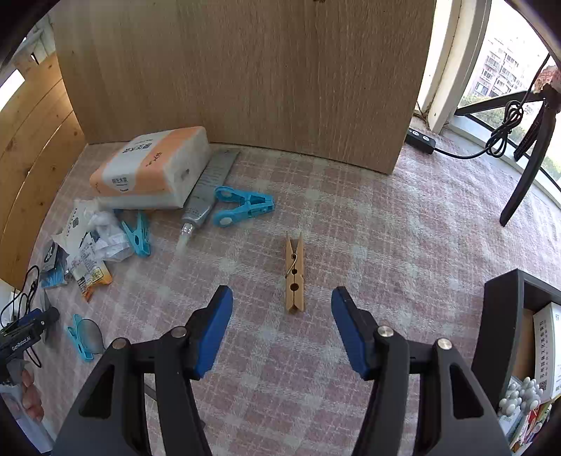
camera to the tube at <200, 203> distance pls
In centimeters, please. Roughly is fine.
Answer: Around 18 cm.
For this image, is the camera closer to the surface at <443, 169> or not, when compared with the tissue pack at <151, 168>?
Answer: no
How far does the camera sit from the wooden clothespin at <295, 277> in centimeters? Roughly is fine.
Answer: 15 cm or so.
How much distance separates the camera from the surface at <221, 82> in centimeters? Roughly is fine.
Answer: Depth: 16 cm.
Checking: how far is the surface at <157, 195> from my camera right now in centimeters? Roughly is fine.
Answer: I'd estimate 15 cm.
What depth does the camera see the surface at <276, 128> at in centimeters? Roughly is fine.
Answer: Its depth is about 19 cm.
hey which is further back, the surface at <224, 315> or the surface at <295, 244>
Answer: It's the surface at <295, 244>.
